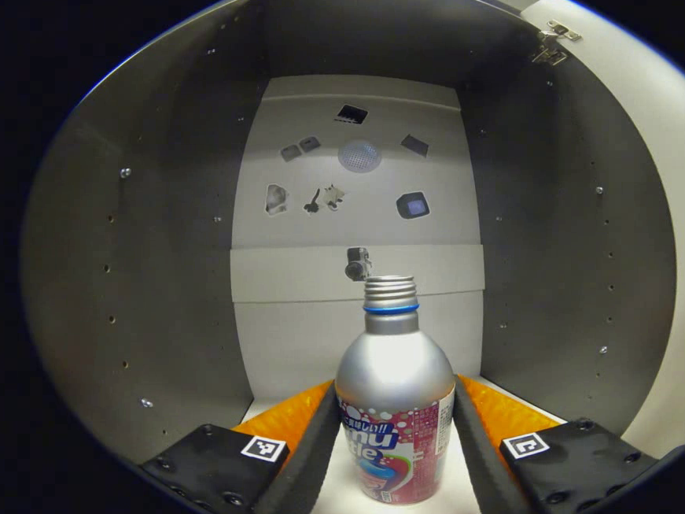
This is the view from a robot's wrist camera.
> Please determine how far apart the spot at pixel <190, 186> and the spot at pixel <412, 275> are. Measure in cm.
29.1 centimeters or so.
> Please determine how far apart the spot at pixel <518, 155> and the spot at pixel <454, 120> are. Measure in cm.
18.3 centimeters or so.
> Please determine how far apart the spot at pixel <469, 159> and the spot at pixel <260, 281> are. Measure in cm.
38.0 centimeters or so.
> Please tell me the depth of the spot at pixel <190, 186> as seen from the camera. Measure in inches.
Roughly 8.1 inches.
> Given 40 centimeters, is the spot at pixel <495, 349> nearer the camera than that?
yes
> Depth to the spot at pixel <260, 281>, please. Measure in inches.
Around 12.4 inches.
